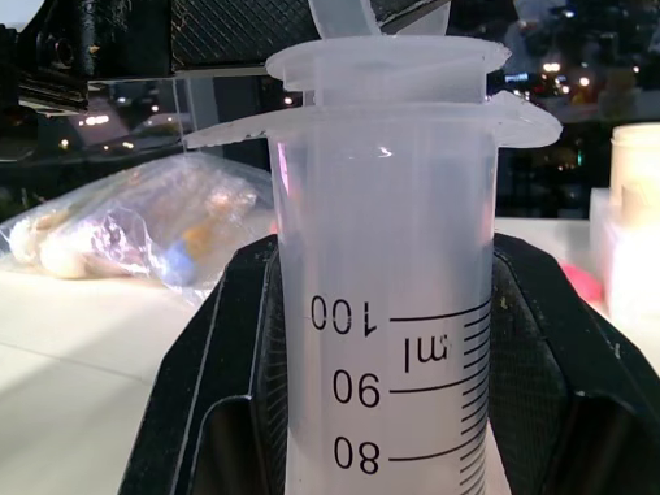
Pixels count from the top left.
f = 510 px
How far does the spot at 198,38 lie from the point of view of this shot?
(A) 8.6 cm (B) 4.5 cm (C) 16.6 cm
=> (A) 8.6 cm
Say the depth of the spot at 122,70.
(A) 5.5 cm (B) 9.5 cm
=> (B) 9.5 cm
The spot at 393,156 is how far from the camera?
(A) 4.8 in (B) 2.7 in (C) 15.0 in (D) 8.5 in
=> (B) 2.7 in
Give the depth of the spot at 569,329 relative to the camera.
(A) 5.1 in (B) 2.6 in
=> (B) 2.6 in
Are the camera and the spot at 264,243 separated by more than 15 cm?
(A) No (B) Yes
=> (A) No
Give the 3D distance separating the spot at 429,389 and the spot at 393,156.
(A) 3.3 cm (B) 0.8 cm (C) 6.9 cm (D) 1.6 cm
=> (A) 3.3 cm
